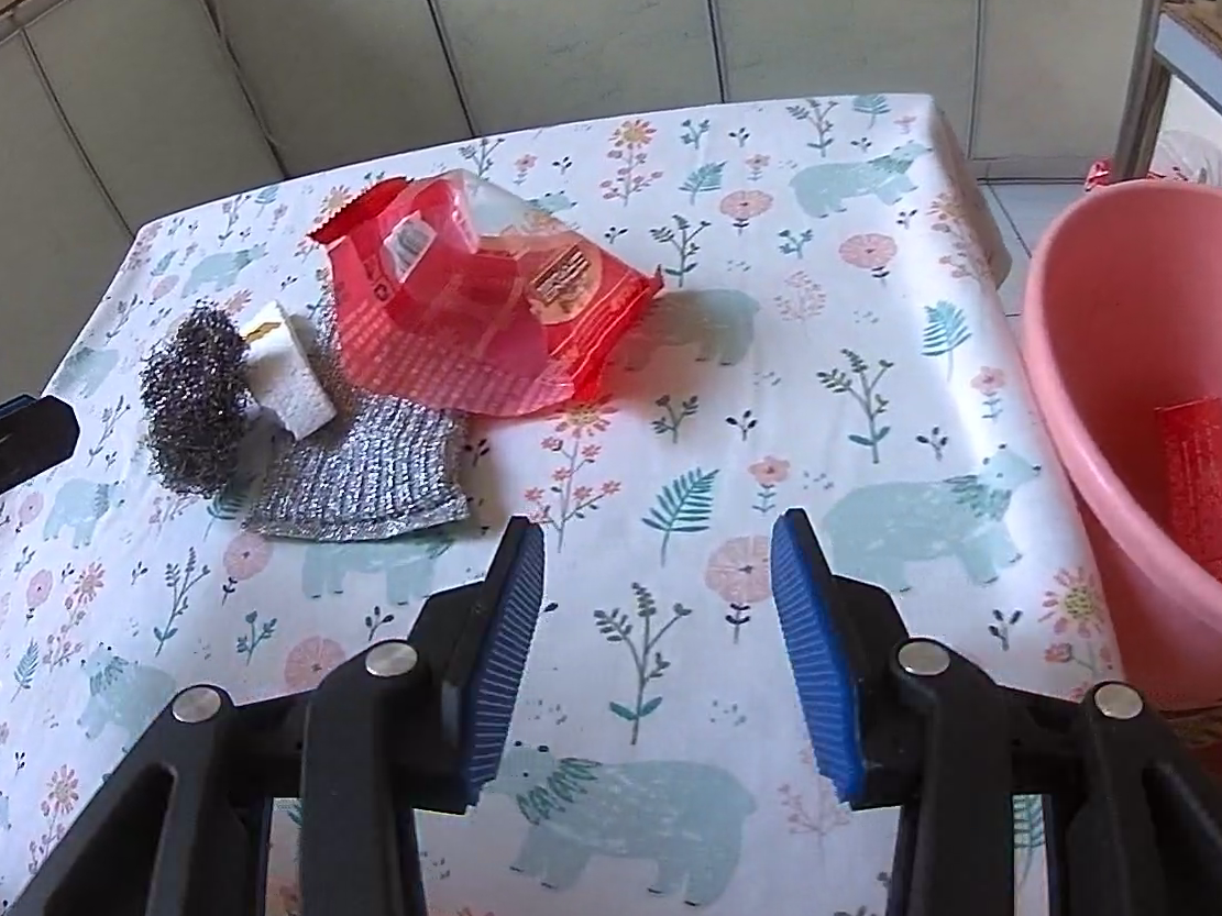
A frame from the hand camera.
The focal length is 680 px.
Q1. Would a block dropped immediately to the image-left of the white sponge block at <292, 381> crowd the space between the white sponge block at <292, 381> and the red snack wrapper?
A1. no

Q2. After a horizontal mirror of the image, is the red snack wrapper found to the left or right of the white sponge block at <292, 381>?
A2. left

